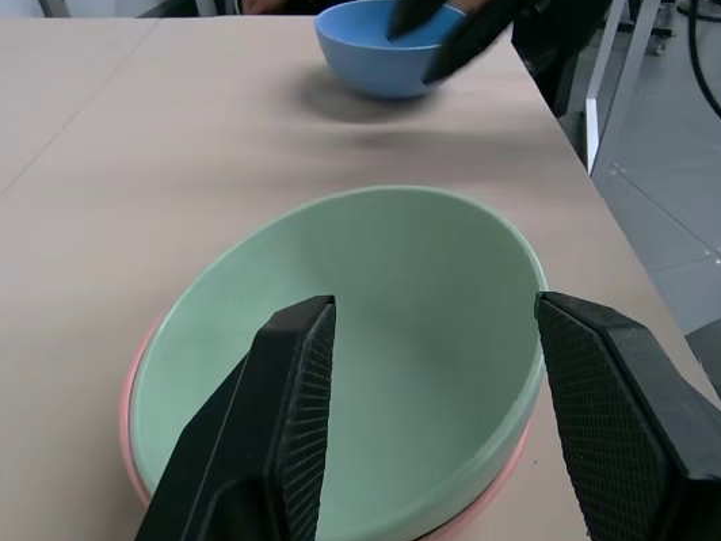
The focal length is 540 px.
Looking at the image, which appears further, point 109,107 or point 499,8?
point 109,107

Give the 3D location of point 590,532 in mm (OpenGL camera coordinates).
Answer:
(33, -38, -75)

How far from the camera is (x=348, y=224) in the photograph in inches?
9.06

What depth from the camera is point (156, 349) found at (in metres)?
0.191

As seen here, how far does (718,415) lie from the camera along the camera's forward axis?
6.2 cm

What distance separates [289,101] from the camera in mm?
462

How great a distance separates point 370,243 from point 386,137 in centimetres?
19.7

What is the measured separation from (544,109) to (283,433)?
16.82 inches

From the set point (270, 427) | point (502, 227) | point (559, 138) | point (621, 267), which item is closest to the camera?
point (270, 427)

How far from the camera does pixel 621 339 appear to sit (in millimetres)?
71

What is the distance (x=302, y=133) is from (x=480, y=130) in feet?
0.451

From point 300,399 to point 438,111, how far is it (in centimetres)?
40.0

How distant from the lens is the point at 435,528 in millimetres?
135

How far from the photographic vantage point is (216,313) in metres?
0.213

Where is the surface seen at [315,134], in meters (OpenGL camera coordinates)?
(-0.035, 0.105, -0.414)

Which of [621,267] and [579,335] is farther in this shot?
[621,267]

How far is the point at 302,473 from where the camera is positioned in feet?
0.221

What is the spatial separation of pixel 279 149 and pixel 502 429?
0.311 m

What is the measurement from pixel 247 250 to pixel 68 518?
0.118 meters

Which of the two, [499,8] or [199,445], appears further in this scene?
[499,8]

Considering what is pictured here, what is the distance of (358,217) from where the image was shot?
229 millimetres

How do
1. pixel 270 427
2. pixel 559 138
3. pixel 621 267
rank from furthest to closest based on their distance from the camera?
pixel 559 138 → pixel 621 267 → pixel 270 427

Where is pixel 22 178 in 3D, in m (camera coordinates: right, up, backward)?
(-0.244, 0.067, -0.393)
